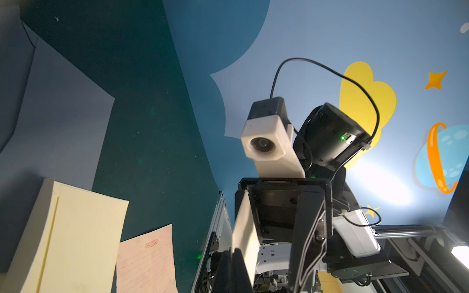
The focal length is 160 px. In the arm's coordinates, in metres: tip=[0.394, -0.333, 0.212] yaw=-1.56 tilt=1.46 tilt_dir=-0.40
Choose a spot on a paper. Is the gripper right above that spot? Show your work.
Paper: pixel (66, 254)
Spot straight below the gripper: (5, 266)
Error right in the image ≈ 0.040 m
Error up in the image ≈ 0.015 m
Image right, in the arm's axes = (cos(yaw), sin(yaw)) = (cos(-1.56), sin(-1.56)) = (0.011, -1.000)
Image up, in the arm's axes = (-sin(yaw), cos(yaw)) = (1.000, 0.011)
Move = error right × image right + error up × image up = 0.040 × (0.011, -1.000) + 0.015 × (1.000, 0.011) = (0.015, -0.040) m
New position = tip + move = (0.394, -0.333) + (0.015, -0.040) = (0.409, -0.373) m
Length of the move = √(0.015² + (-0.040)²) = 0.043 m
Lined up (within 0.02 m)? 0.043 ≥ 0.02, so no
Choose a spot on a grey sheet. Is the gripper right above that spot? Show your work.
Grey sheet: pixel (54, 145)
Spot straight below the gripper: (5, 266)
Error right in the image ≈ -0.028 m, ignoring height (the point only appears right of the landing spot because of the viewpoint)
Error up in the image ≈ 0.103 m
Image right, in the arm's axes = (cos(yaw), sin(yaw)) = (cos(-1.56), sin(-1.56)) = (0.011, -1.000)
Image up, in the arm's axes = (-sin(yaw), cos(yaw)) = (1.000, 0.011)
Move = error right × image right + error up × image up = -0.028 × (0.011, -1.000) + 0.103 × (1.000, 0.011) = (0.103, 0.029) m
New position = tip + move = (0.394, -0.333) + (0.103, 0.029) = (0.497, -0.304) m
Length of the move = √(0.103² + 0.029²) = 0.107 m
Lined up (within 0.02 m)? 0.107 ≥ 0.02, so no
